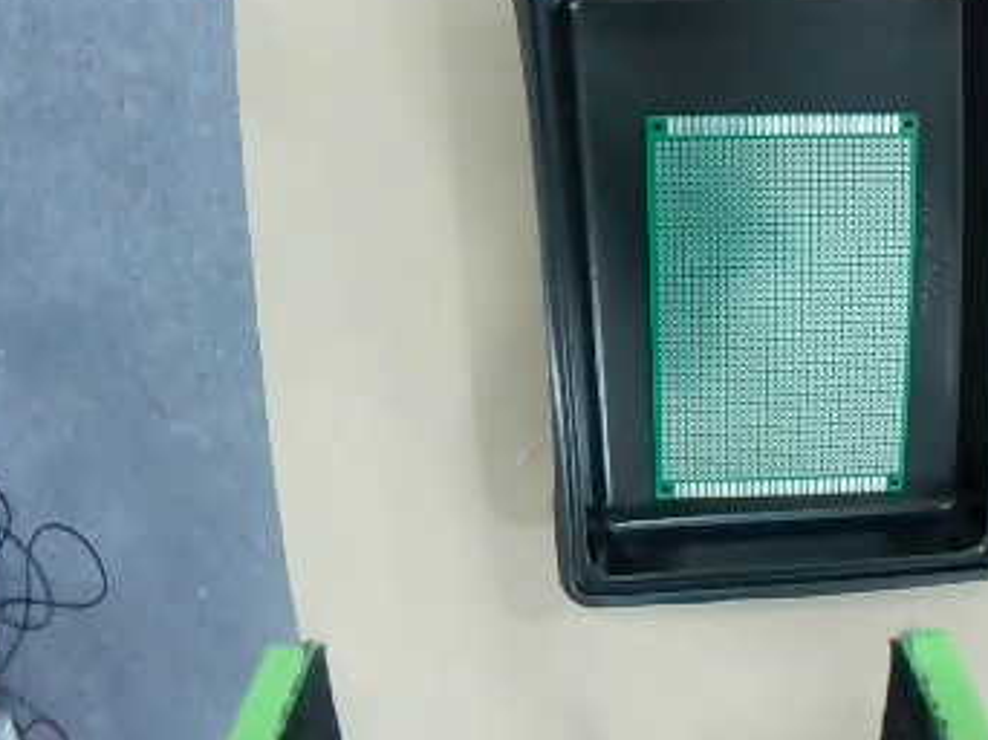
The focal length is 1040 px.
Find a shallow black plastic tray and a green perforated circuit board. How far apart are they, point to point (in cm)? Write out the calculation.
Shallow black plastic tray: pixel (888, 21), depth ≈ 28.4 cm
Green perforated circuit board: pixel (778, 212), depth ≈ 30.1 cm
Gap across the image ≈ 6.2 cm
Depth gap = 30.1 - 28.4 = 1.7 cm
Distance = √(gap across the image² + depth gap²) = √(6.2² + 1.7²) = 6.4 cm
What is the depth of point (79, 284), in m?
1.221
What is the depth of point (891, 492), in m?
0.325
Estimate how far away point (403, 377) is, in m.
0.322
